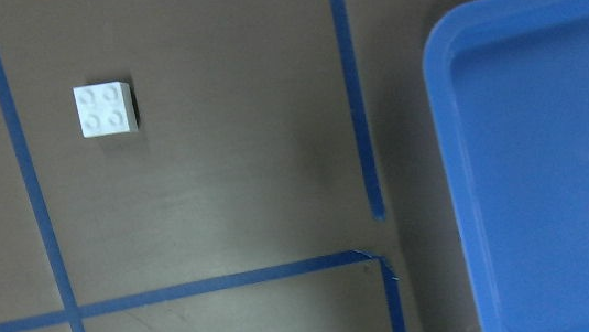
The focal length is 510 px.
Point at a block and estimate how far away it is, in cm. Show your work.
Location: (105, 104)
Edge pixels: (78, 113), (132, 104)
Size in the image = sqrt((132 - 78)^2 + (113 - 104)^2) = 55 px
True size ≈ 3.6 cm
Distance from the camera = focal length * true size / size in the image = 510 * 3.6 / 55 = 33.4 cm
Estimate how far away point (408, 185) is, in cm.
35.2
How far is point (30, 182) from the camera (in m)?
0.351
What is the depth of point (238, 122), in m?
0.343
